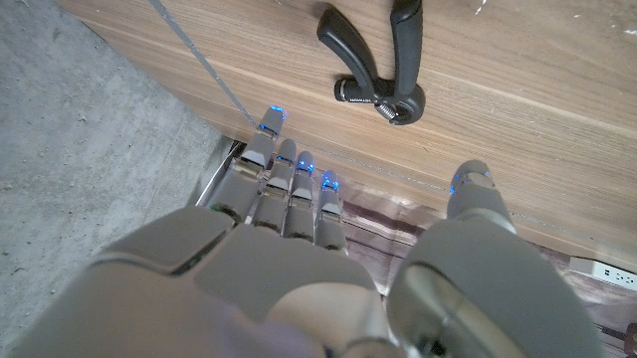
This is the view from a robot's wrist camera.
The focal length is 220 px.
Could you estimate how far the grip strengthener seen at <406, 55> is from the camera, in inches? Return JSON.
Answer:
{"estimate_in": 6.8}
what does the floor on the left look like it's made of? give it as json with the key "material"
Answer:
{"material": "concrete"}
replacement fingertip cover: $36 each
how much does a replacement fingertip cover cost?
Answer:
a replacement fingertip cover costs $36.
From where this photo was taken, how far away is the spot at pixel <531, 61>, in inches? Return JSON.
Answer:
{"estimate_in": 6.6}
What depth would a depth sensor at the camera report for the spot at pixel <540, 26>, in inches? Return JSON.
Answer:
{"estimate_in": 5.6}
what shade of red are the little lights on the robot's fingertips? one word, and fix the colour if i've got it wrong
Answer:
blue
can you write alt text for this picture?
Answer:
a grey robotic hand with lit fingertips reaches toward a hand gripper on a wood-look table.
